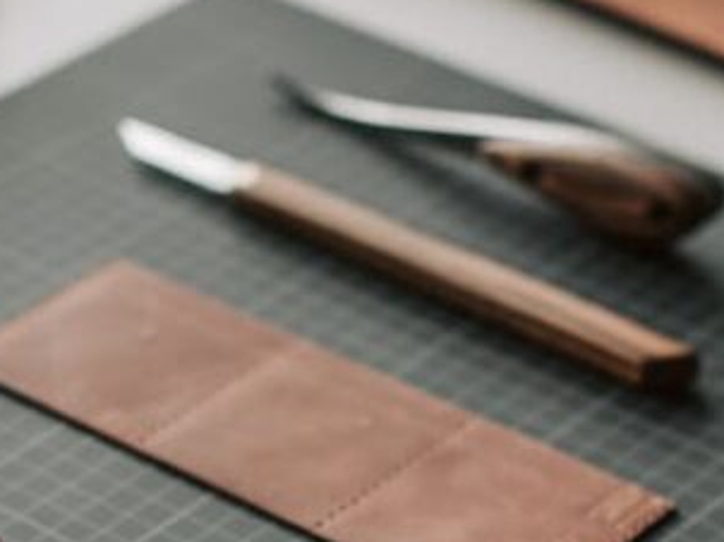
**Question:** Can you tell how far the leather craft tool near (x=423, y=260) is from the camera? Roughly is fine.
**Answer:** 1.3m

